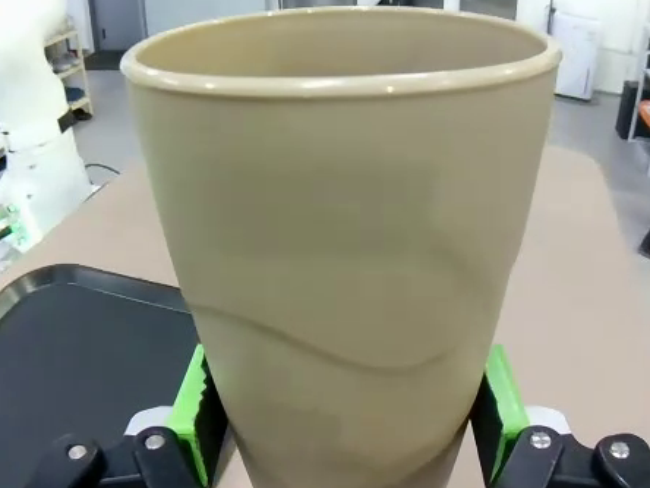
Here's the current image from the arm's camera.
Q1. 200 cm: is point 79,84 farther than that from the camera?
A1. yes

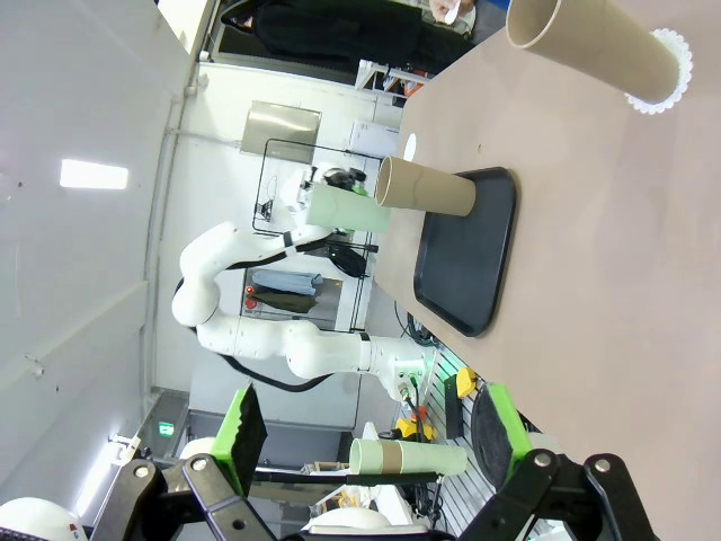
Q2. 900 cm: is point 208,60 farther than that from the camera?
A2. no

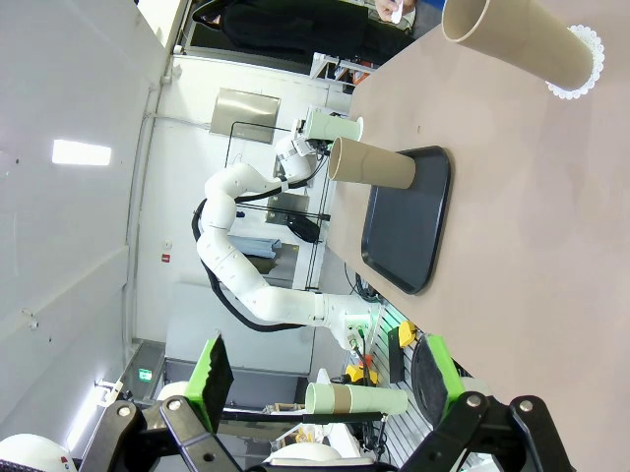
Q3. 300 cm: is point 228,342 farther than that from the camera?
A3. yes

